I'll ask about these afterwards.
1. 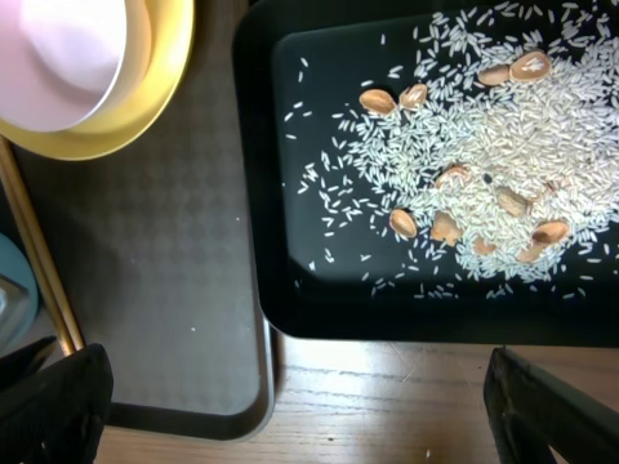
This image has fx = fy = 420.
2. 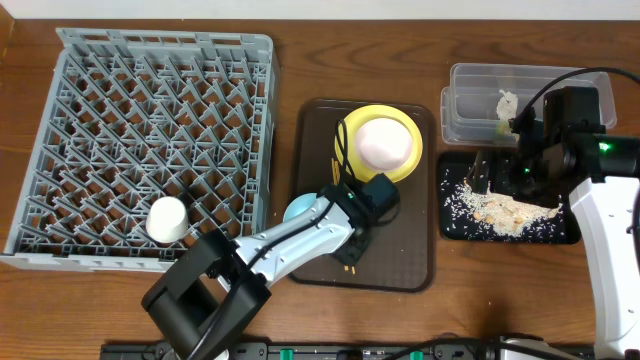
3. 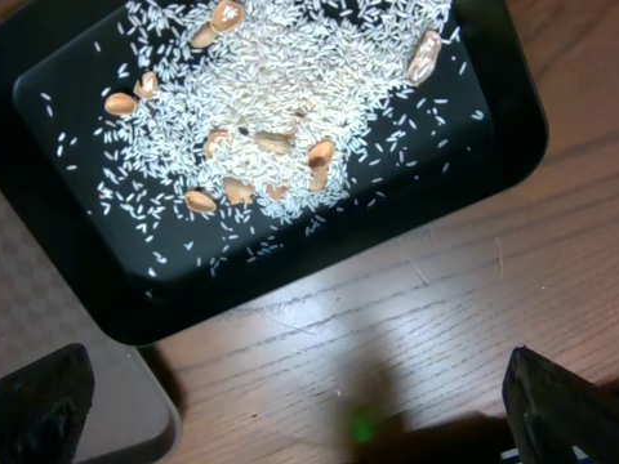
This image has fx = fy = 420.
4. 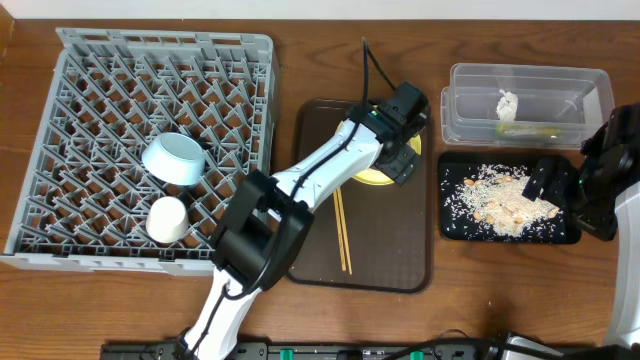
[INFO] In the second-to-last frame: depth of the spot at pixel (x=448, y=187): 0.242 meters
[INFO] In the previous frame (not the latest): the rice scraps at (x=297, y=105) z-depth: 0.234 meters
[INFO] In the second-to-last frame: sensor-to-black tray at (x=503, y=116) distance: 0.228 meters
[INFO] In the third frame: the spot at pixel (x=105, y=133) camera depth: 0.250 meters
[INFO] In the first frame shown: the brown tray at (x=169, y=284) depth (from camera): 0.301 meters
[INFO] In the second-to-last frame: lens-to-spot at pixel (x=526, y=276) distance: 0.270 meters
